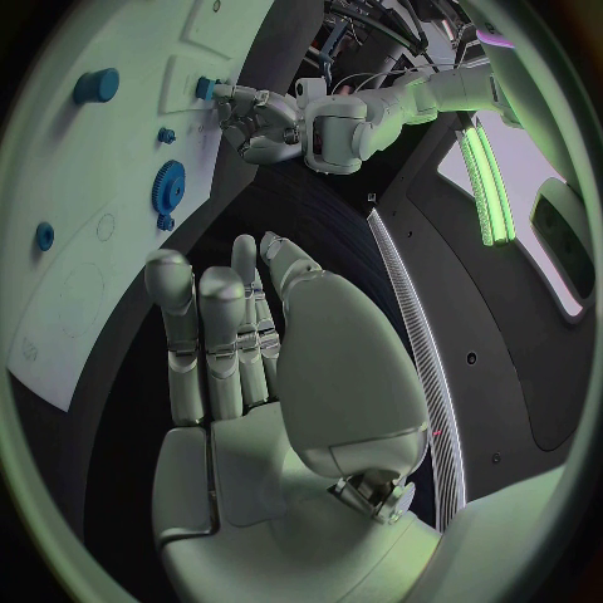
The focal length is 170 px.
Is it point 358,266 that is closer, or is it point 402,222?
point 358,266

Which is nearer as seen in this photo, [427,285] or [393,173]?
[427,285]

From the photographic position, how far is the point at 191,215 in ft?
0.964

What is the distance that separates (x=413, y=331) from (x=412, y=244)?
3.040 feet

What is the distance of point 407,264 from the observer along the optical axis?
1.720 metres

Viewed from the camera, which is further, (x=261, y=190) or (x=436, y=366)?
(x=261, y=190)

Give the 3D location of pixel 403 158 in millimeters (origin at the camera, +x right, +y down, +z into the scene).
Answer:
(1906, -2035, 2247)

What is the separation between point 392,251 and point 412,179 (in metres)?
1.158

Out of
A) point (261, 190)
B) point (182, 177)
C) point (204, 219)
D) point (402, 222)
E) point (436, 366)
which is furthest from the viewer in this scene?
point (402, 222)

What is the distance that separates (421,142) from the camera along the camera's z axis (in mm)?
2001

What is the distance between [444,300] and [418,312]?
259 millimetres

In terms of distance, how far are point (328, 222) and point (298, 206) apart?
383 mm

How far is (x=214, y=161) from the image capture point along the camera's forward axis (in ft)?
0.879

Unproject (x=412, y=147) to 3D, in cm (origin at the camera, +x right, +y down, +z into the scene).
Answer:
(205.0, -218.3, 209.9)

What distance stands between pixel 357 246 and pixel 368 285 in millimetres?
541

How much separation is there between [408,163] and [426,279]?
2.007m

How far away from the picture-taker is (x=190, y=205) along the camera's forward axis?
263mm

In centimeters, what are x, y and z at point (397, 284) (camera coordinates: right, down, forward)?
(115.4, -15.6, 173.5)

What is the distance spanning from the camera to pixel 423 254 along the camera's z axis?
5.045 ft

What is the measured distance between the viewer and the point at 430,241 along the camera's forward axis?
1.496 meters

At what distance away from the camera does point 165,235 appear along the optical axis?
0.218 meters

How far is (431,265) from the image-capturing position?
1.407m

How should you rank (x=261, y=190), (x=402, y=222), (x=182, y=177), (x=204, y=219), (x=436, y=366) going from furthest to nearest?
1. (x=402, y=222)
2. (x=261, y=190)
3. (x=436, y=366)
4. (x=204, y=219)
5. (x=182, y=177)
